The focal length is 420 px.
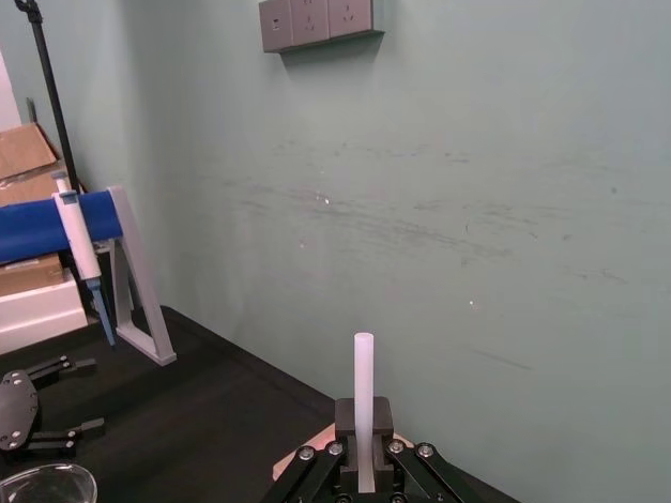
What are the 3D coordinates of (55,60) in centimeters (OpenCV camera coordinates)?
(-108.1, -73.7, 162.6)

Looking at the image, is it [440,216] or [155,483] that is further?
[440,216]

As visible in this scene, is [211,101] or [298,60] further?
[211,101]

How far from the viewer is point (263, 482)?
438 millimetres

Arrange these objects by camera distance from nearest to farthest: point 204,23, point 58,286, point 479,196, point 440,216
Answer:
1. point 479,196
2. point 440,216
3. point 204,23
4. point 58,286

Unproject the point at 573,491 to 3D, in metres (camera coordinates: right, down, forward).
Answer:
(0.379, 0.383, 0.657)

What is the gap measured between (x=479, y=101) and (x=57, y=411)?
72.2 cm

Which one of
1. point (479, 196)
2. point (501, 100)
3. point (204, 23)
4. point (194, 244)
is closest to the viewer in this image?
point (501, 100)

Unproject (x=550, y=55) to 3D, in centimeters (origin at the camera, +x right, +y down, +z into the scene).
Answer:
(27.3, -25.0, 53.4)

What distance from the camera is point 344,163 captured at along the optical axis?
31.54 inches

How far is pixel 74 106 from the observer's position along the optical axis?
1612 mm

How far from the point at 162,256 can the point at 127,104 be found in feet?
1.62

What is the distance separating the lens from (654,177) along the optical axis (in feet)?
1.62

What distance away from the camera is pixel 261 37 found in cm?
86.4

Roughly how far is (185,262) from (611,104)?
1175mm

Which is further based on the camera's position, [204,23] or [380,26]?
[204,23]

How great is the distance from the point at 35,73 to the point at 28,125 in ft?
1.48

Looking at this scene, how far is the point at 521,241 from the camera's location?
61.5cm

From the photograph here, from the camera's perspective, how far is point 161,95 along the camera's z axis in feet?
3.85

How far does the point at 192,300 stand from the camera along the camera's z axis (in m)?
1.37

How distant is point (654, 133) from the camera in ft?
1.58

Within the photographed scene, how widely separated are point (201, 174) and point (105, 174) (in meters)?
0.67

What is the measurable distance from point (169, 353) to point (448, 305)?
0.47m
